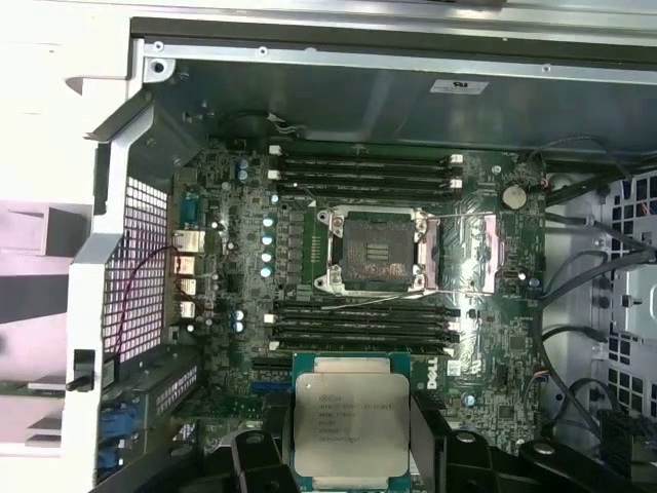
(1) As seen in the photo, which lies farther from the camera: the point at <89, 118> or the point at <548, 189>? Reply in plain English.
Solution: The point at <548, 189> is farther.
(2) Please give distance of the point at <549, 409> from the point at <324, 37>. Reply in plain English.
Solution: Estimated: 34.8 centimetres.
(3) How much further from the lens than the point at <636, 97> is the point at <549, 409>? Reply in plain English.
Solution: It's 12.9 centimetres farther away.
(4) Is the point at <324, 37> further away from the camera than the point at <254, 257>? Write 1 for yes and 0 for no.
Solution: 0
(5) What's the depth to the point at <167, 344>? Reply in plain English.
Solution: 30.8 centimetres from the camera.
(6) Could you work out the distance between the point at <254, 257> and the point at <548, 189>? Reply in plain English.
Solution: My estimate is 25.1 centimetres.
